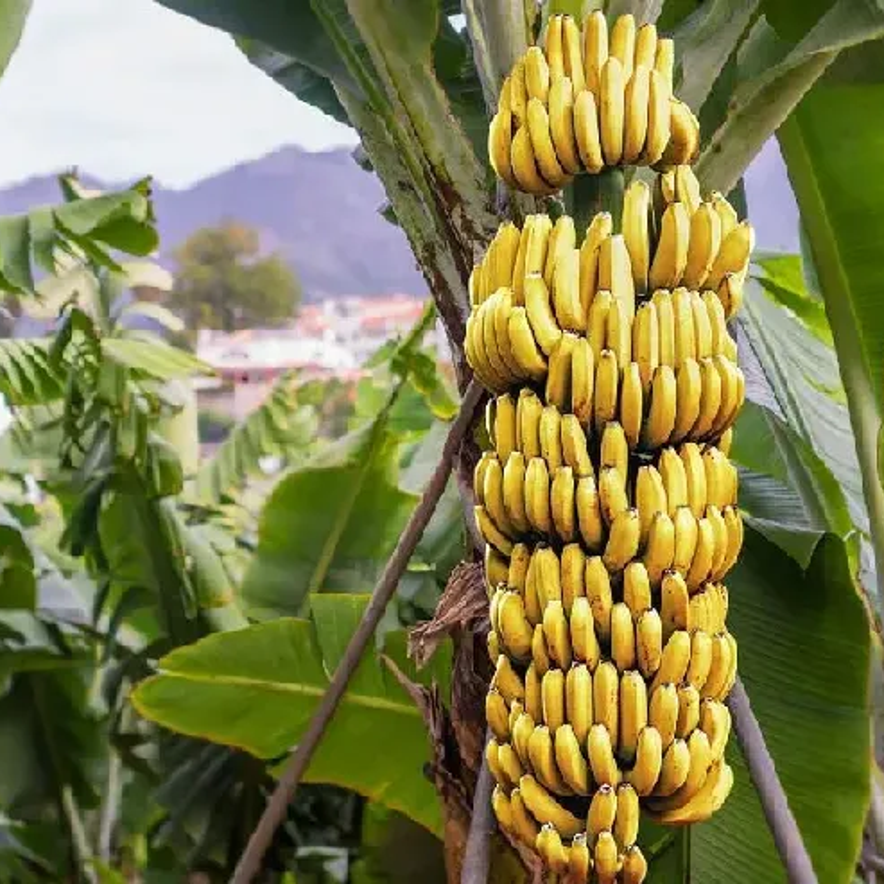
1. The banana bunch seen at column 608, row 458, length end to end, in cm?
109.5 centimeters
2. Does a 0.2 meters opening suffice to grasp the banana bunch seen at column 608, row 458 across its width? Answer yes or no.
no
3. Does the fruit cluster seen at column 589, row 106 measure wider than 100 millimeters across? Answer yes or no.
yes
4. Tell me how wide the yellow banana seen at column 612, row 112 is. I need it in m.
0.034 meters
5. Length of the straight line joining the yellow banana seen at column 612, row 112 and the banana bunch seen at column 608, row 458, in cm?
43.9 centimeters
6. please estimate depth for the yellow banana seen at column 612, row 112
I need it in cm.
196.7 centimeters
